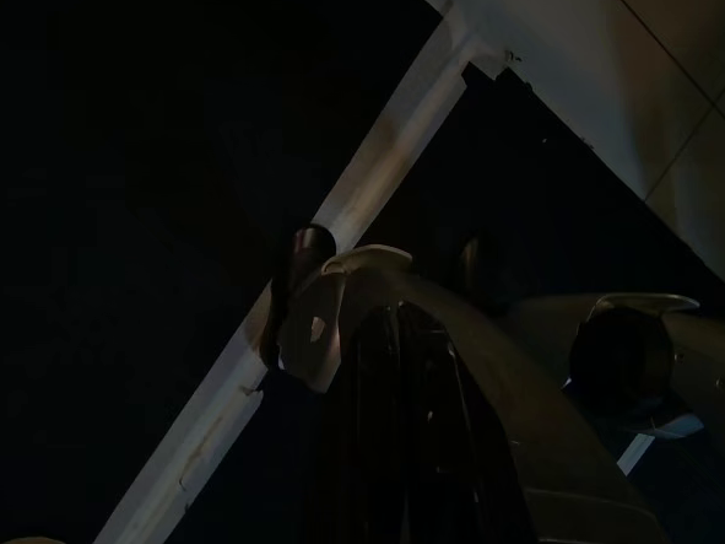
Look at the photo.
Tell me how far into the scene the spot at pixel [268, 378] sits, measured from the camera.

72.6cm.

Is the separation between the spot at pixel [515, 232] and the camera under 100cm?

Yes.

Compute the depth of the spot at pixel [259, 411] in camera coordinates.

Maybe 73.4cm.

